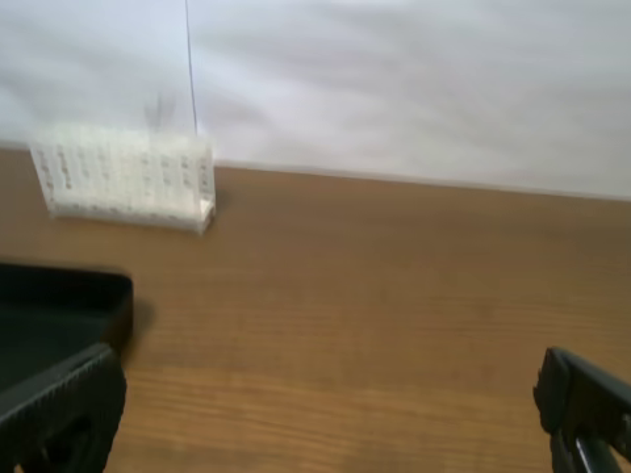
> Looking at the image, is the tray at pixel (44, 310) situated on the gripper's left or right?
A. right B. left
B
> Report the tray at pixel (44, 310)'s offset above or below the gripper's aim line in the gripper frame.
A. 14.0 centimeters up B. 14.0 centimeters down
B
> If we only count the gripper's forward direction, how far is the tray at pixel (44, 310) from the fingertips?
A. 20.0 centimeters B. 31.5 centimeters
A
